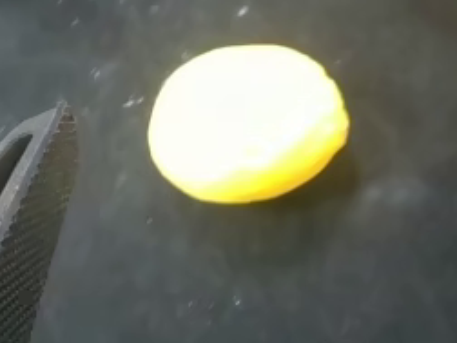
**Determine whether the lemon is narrower than 200 mm. True or false?**
True

